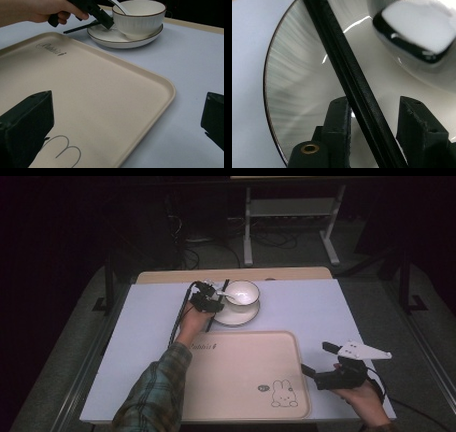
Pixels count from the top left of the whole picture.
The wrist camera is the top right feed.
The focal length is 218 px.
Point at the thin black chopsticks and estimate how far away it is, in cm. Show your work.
Position in the image: (354, 81)
Endpoints: (352, 106), (374, 96)
Span in pixels = sqrt((374 - 352)^2 + (106 - 96)^2) = 24 px
True span: about 1.0 cm
Distance from the camera = focal length * true span / span in pixels = 218 * 1.0 / 24 = 9.1 cm
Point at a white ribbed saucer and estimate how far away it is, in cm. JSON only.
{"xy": [294, 96], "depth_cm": 11.7}
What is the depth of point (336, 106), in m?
0.090
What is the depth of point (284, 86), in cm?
11.3
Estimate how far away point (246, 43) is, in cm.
14.9
